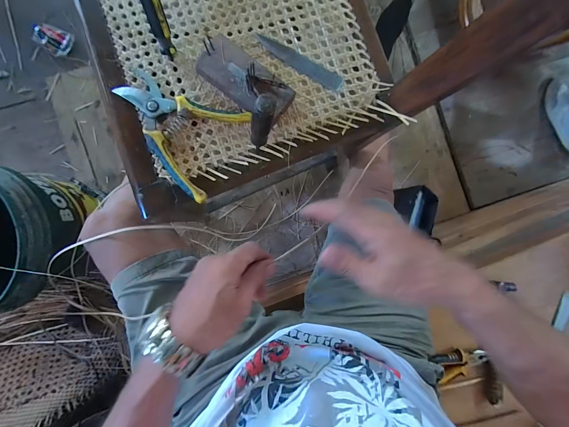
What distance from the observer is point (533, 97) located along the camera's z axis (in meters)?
0.865

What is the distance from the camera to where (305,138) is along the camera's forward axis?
374 millimetres

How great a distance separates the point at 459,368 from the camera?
0.497 meters

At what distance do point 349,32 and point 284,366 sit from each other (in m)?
0.465

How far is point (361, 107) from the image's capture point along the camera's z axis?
1.262 feet

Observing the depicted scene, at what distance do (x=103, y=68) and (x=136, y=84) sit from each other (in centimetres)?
5.2

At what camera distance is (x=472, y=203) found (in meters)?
0.825

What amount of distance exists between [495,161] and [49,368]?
1400 millimetres

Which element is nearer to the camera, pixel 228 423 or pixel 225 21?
pixel 228 423

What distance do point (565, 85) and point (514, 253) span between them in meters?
0.703

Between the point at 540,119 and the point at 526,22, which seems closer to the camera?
the point at 526,22

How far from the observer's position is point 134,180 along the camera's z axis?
0.357 metres

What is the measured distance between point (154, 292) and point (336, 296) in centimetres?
28.8

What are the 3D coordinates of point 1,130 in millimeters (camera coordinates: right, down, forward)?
(-823, -243, 766)

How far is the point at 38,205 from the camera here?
0.498 metres

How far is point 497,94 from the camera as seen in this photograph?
2.763 feet

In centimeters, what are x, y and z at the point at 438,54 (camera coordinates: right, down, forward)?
(16.1, -16.6, 27.5)

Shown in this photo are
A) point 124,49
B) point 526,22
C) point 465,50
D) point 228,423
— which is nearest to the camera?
point 526,22

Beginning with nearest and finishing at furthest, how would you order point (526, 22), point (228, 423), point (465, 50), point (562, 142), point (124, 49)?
1. point (526, 22)
2. point (465, 50)
3. point (228, 423)
4. point (124, 49)
5. point (562, 142)

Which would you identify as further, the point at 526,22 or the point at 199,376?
the point at 199,376

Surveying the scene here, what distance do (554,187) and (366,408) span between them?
3.141 ft

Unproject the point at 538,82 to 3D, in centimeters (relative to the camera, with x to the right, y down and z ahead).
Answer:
(84.7, -43.6, 87.8)

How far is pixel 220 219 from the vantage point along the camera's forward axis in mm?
787
